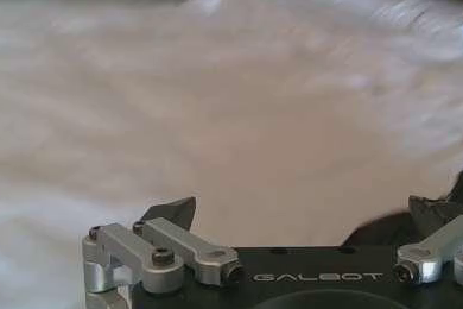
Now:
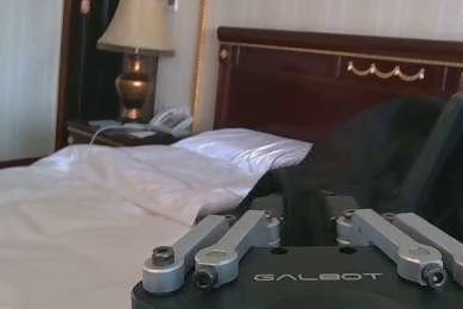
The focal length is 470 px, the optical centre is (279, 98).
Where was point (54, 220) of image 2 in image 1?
[212, 49]
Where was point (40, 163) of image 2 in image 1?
[190, 1]
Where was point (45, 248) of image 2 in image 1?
[209, 71]
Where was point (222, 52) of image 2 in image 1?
out of view
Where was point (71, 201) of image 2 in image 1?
[224, 35]
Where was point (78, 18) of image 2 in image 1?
out of view
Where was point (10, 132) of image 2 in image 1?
out of view
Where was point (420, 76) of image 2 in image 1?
out of view
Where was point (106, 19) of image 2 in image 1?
out of view
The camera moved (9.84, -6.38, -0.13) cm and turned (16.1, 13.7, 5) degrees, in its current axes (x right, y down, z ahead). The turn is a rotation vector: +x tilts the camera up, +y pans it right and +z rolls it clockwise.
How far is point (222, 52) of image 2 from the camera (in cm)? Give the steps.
In image 1: out of view, so can't triangulate
Depth ≈ 251.1 cm
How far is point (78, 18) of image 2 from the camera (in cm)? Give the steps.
In image 1: out of view, so can't triangulate
Depth ≈ 360.9 cm
